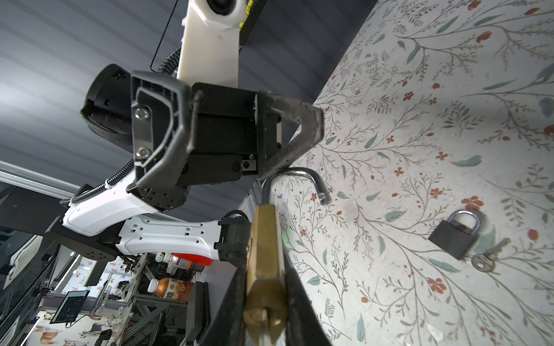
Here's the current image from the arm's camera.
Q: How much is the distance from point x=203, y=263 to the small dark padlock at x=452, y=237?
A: That's roughly 31.0 inches.
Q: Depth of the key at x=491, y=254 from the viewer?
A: Roughly 7.7 inches.
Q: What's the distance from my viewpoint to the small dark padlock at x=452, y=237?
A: Depth: 8.5 inches.
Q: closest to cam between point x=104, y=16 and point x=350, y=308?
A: Point x=350, y=308 is in front.
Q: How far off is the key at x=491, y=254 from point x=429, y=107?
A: My estimate is 8.0 inches.
